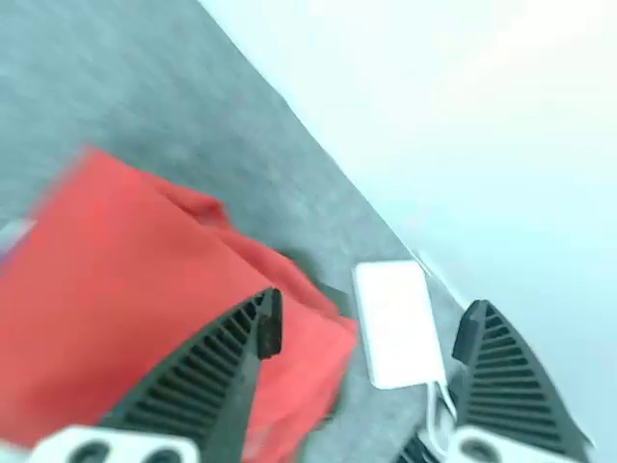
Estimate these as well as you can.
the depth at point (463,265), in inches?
19.5
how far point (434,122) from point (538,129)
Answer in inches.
3.3
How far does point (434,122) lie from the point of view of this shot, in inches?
15.2
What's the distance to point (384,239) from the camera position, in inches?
17.5
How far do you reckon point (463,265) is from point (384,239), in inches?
4.5
